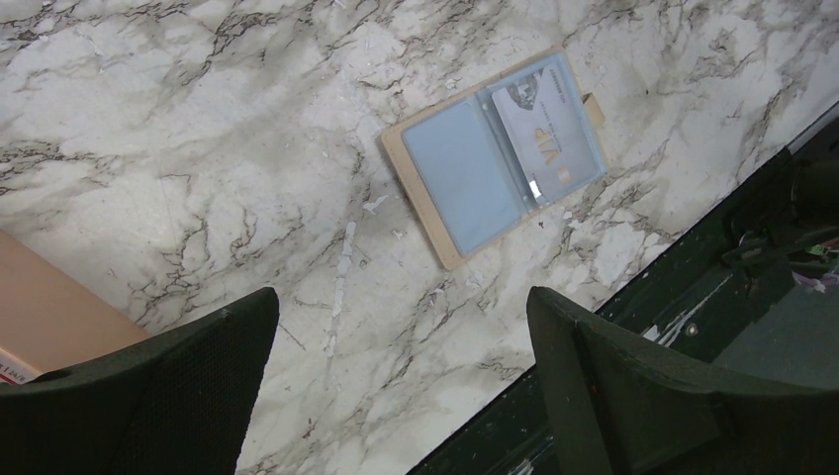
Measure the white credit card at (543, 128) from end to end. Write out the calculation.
Actual span ≈ 8.3 cm
Edges: (522, 77), (568, 185)
Span in pixels = √((568 − 522)² + (185 − 77)²) = 117 px
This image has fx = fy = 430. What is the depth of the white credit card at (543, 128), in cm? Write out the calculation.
Depth = focal length × actual span / span in pixels = 430 × 8.3 / 117 = 30.5 cm
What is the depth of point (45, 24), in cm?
21.8
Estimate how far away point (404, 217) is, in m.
0.292
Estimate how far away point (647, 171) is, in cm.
35.8
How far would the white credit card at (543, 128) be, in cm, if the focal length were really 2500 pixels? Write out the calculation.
Depth = focal length × actual span / span in pixels = 2500 × 8.3 / 117 = 177.4 cm
